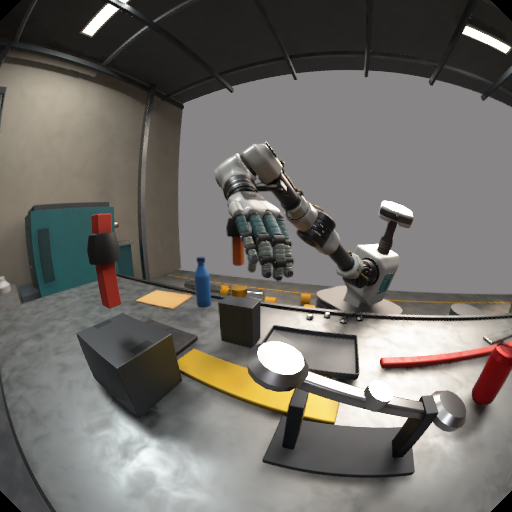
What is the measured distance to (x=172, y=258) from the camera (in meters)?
4.726

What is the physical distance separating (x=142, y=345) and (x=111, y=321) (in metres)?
0.143

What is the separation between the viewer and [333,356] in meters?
0.472

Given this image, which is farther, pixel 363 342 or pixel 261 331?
pixel 261 331

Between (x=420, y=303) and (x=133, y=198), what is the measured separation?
5406mm

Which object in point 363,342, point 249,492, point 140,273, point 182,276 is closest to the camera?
point 249,492

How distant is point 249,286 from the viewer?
3.707 m

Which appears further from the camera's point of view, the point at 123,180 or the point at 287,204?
the point at 123,180

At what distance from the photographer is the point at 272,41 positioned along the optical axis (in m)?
2.217

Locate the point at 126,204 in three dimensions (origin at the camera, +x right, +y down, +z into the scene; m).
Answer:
(-2.462, -0.979, 3.374)

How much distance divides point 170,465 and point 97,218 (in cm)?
41.5

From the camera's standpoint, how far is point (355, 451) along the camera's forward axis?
19.4 centimetres

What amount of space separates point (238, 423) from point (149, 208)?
4.454m

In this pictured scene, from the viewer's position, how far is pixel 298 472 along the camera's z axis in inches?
7.20

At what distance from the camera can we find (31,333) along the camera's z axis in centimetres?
40.2

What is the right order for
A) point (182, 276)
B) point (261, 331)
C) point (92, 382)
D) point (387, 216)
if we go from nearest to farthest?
point (92, 382), point (261, 331), point (387, 216), point (182, 276)

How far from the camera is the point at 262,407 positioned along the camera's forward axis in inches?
12.67

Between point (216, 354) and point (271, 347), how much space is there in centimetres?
33.6

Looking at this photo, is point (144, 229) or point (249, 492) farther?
point (144, 229)

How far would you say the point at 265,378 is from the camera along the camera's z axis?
0.618 ft

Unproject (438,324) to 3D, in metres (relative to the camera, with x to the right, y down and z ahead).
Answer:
(0.665, 0.250, 0.528)

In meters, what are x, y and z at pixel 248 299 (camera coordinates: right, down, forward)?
(-0.021, 0.120, 0.567)

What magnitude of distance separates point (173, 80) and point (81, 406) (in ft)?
17.275
